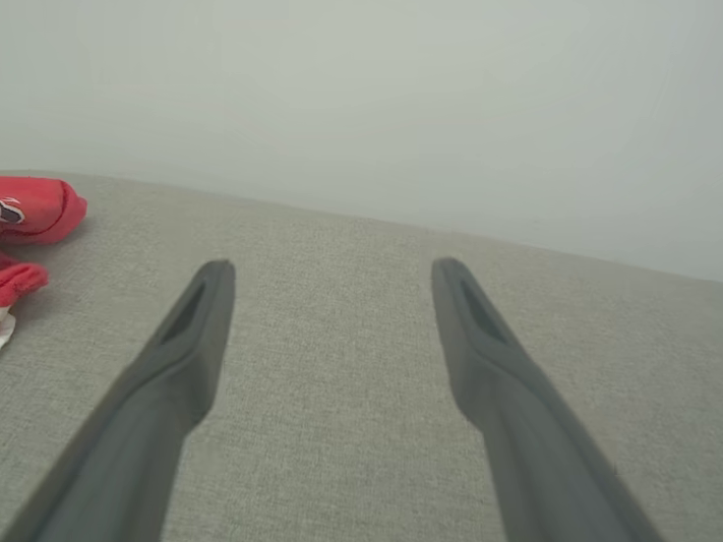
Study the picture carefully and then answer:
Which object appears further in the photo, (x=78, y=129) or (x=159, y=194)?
(x=78, y=129)

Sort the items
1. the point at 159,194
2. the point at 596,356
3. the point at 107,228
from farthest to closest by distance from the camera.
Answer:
the point at 159,194, the point at 107,228, the point at 596,356

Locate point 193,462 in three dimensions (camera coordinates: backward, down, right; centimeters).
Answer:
(-23.1, 8.8, -7.8)

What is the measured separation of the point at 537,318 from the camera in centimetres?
36.8

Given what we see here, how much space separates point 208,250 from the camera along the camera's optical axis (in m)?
0.376

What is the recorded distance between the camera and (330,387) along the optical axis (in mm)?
280

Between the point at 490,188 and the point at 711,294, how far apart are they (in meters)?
0.274

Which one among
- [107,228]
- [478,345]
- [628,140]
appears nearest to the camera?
[478,345]

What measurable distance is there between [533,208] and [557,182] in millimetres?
46

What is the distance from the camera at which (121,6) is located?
54.8 cm

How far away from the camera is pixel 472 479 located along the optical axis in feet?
0.810

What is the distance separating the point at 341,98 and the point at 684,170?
1.440 feet

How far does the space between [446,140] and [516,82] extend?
10.4 centimetres

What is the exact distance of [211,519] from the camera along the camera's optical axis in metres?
0.213

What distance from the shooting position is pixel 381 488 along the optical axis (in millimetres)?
236

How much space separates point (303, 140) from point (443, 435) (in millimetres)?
453

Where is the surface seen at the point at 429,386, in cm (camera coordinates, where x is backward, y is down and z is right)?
(-29.2, 6.7, 3.9)

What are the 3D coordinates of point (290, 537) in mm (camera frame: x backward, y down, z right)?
(-212, 111, -30)

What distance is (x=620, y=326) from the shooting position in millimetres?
375

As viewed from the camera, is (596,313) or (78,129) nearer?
(596,313)

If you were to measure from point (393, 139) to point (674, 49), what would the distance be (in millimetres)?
333

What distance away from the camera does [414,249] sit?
1.427 feet

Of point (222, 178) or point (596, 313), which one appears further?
point (222, 178)
